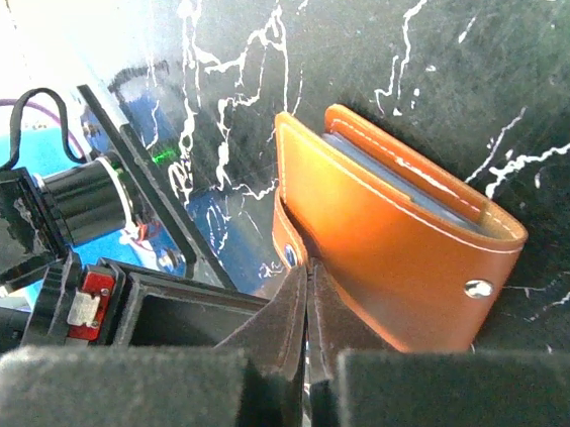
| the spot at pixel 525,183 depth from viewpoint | 0.10 m |
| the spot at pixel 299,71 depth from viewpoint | 0.15 m |
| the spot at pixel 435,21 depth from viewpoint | 0.10 m |
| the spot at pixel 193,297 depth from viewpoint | 0.15 m |
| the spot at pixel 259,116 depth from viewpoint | 0.18 m |
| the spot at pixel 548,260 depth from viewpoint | 0.10 m |
